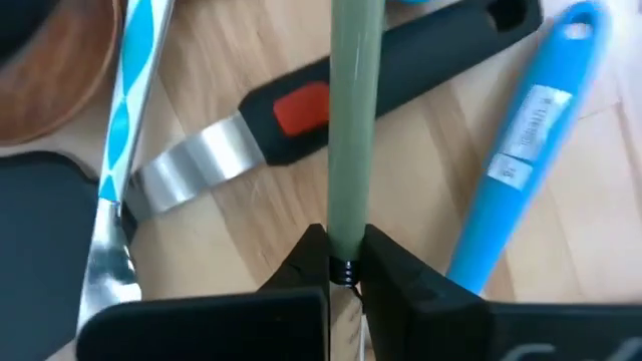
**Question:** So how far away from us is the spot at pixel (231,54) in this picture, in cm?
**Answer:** 12.2 cm

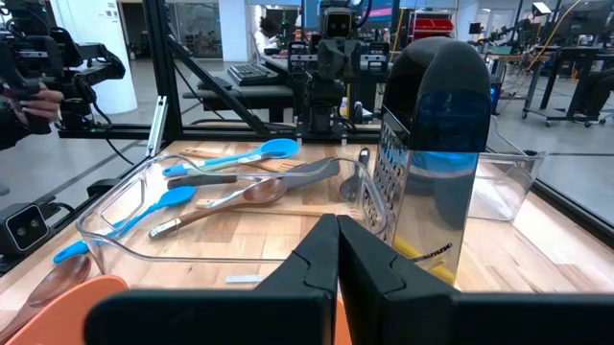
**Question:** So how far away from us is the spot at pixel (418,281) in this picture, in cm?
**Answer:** 6.1 cm

